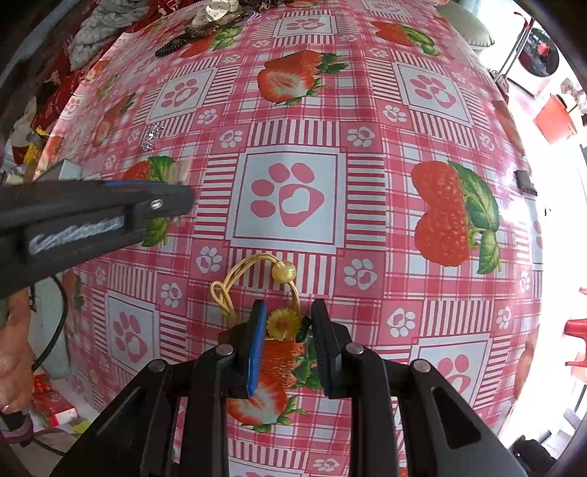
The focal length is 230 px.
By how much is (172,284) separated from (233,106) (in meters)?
0.15

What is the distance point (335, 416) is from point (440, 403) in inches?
3.79

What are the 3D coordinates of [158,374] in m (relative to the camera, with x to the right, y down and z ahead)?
(-0.045, 0.043, 0.061)

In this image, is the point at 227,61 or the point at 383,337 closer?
the point at 383,337

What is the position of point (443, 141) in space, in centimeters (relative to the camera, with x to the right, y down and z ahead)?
(12.3, -8.6, 13.1)

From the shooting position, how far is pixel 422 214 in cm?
12.8

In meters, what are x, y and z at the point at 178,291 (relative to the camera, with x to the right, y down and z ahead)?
(-0.079, 0.029, 0.147)

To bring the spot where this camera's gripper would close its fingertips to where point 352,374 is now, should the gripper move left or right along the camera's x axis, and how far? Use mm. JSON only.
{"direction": "right", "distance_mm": 21}

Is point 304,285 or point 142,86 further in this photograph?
point 142,86

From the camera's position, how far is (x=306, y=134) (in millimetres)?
147

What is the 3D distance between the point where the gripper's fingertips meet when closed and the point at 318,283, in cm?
2.4

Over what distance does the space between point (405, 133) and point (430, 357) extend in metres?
0.16

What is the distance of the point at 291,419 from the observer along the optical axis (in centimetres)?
12.3

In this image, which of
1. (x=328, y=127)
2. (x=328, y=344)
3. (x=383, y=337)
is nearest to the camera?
(x=328, y=344)

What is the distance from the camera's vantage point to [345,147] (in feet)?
0.47

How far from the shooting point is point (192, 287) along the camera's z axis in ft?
0.48

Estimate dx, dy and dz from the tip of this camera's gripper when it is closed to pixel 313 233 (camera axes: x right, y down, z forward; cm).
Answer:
(1.4, -4.7, 0.8)

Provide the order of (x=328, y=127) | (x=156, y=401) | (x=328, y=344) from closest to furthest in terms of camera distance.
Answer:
(x=156, y=401), (x=328, y=344), (x=328, y=127)

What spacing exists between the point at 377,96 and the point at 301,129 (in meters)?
0.07

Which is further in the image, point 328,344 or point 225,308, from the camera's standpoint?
point 225,308

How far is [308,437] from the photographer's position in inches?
4.68

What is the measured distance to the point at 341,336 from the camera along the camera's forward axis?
8.9 centimetres

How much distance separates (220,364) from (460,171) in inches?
7.60

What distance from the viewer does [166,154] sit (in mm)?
166

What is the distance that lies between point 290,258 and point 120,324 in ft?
0.54

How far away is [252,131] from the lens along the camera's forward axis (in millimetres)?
155

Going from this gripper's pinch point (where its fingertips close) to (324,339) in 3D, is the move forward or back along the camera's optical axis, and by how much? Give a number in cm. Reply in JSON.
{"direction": "back", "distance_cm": 4.4}
